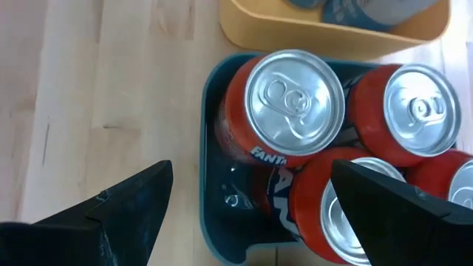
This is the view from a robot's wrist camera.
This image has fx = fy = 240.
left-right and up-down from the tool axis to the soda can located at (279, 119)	0.011 m to the right, then 0.020 m up.
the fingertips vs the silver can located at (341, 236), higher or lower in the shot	Higher.
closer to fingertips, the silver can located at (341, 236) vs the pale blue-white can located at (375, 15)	The silver can.
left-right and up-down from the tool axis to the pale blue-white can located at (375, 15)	0.111 m to the right, then 0.079 m up.
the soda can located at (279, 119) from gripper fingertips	0.028 m.
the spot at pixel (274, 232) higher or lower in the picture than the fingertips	Lower.
